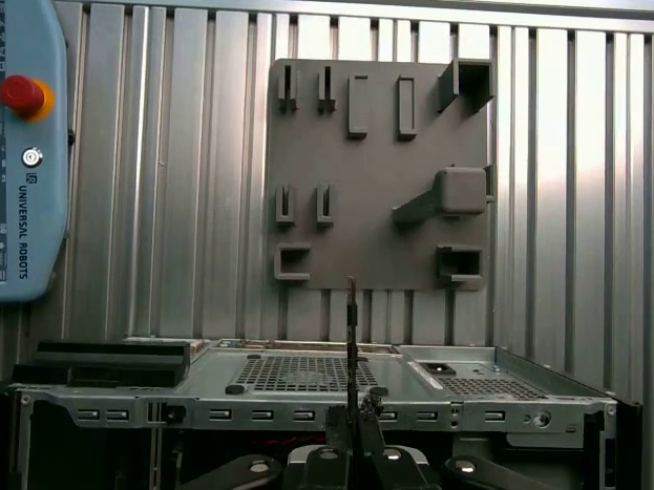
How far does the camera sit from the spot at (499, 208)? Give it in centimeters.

Looks like 40.0 centimeters.

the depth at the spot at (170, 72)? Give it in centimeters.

Around 39.3 centimeters.

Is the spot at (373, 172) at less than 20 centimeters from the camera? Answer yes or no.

no

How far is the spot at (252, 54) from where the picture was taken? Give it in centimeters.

The camera is 39.8 centimeters from the spot at (252, 54).

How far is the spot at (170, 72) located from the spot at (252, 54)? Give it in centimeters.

The distance is about 7.9 centimeters.

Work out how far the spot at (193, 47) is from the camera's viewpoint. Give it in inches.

Maybe 15.5 inches.

